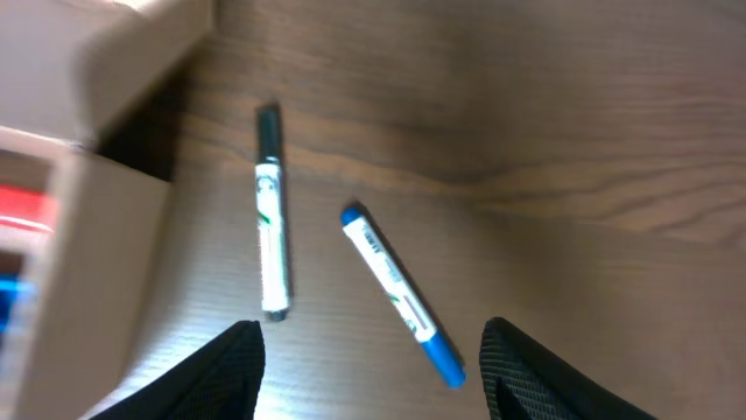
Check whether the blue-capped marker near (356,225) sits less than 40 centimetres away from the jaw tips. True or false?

True

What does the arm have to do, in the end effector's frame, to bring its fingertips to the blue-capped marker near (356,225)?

Left: 1.0 centimetres, down: 4.3 centimetres and forward: 15.2 centimetres

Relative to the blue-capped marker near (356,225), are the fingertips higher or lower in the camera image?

Lower

